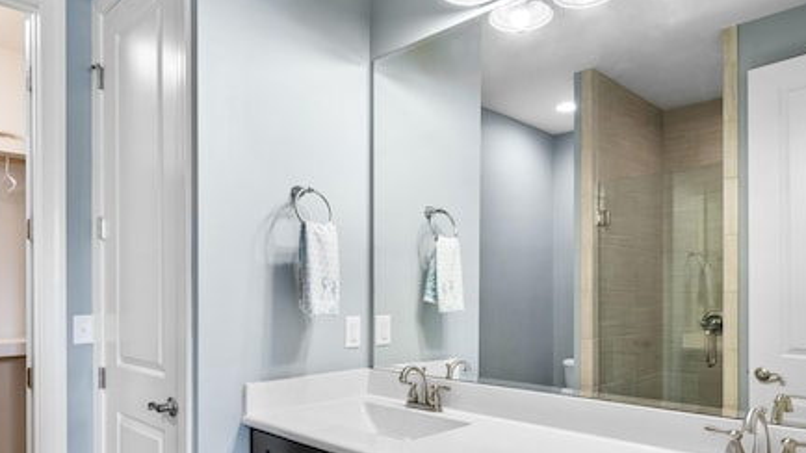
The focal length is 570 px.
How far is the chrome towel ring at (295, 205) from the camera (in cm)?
193.1
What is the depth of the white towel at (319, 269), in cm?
186.8
